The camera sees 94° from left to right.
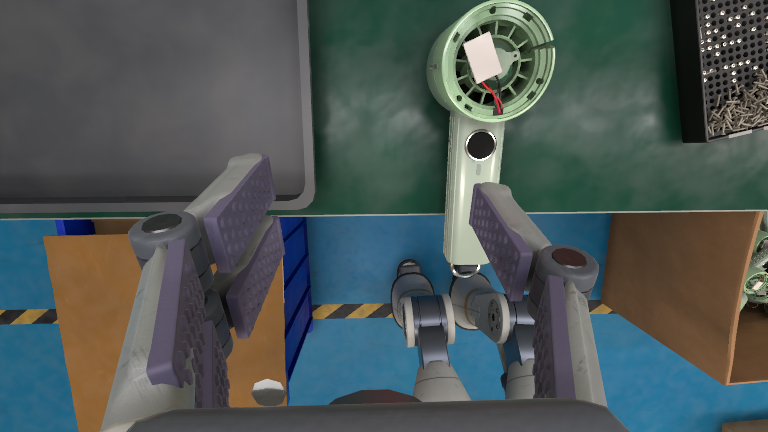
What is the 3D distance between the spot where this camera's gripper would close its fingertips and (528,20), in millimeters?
148

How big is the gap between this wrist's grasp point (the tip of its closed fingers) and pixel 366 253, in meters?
0.93

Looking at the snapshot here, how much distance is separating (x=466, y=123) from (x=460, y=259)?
9.5 cm

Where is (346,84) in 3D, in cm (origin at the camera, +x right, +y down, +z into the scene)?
(-2.7, -9.4, 25.8)

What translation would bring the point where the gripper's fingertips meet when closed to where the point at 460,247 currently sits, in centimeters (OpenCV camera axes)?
(5.7, 2.0, 12.3)

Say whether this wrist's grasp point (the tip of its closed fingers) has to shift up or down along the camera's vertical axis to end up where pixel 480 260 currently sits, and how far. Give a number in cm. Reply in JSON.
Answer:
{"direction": "down", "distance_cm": 2.9}

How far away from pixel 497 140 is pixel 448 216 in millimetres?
61

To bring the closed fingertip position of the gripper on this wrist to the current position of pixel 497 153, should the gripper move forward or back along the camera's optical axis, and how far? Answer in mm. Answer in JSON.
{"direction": "forward", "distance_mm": 101}

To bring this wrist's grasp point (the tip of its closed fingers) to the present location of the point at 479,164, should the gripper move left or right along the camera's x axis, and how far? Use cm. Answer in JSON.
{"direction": "right", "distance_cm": 6.5}

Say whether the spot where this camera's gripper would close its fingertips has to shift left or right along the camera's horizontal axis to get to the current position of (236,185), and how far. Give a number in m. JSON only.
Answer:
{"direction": "left", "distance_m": 0.041}

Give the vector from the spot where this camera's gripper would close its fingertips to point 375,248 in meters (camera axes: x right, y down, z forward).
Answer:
(-0.022, 0.093, 0.922)

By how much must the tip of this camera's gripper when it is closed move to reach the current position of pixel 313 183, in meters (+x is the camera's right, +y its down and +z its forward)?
(-0.044, -0.024, 0.107)

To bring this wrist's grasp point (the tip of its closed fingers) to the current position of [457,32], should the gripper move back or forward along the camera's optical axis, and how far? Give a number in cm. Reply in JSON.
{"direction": "forward", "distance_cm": 5.9}

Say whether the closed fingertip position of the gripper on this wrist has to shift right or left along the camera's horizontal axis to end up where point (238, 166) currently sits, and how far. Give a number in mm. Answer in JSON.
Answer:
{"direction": "left", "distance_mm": 45}

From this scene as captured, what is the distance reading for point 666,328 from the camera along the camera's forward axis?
0.85 metres

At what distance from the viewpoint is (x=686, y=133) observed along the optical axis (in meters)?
0.27

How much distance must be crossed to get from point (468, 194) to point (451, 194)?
12 millimetres

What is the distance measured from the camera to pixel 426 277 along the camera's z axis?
1006 mm

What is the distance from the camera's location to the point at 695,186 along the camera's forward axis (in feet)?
0.91

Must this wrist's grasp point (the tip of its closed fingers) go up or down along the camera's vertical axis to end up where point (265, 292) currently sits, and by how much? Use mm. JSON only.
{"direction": "down", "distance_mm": 25}
